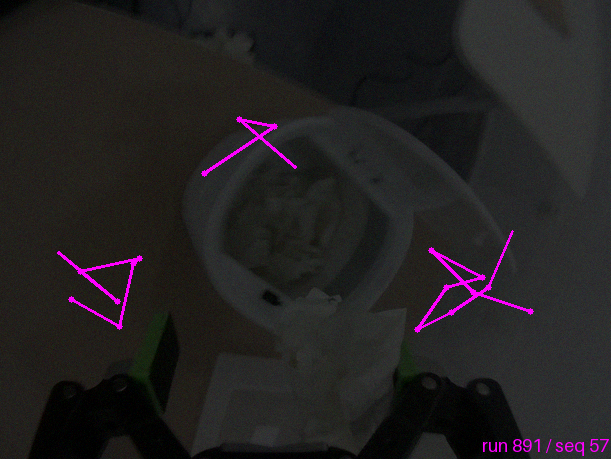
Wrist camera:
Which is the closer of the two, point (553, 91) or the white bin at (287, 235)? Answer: the white bin at (287, 235)
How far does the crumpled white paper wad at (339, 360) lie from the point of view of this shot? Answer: approximately 11.0 cm
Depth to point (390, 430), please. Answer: approximately 7.5 cm
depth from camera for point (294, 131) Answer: approximately 19.1 cm
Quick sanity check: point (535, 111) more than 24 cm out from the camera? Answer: yep
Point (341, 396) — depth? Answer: approximately 10.4 cm
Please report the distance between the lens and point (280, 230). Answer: approximately 29.0 cm
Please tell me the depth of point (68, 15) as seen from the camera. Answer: approximately 20.6 cm
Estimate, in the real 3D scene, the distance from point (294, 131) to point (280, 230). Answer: approximately 11.4 cm
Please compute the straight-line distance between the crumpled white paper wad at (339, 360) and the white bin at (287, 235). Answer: approximately 19.6 cm
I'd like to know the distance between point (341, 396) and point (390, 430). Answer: approximately 3.0 cm
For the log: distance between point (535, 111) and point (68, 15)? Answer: approximately 68.3 cm
